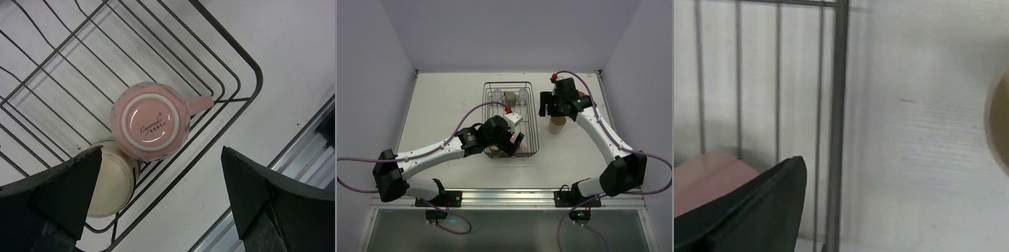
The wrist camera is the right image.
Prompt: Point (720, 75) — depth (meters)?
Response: 0.353 meters

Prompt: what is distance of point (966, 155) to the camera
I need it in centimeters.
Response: 31.3 centimeters

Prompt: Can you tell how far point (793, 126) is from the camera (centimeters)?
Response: 34.6 centimeters

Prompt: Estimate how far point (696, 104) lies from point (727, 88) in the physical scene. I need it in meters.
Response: 0.031 meters

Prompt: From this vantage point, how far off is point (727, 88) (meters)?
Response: 0.354 meters

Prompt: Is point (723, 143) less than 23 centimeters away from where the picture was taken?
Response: no

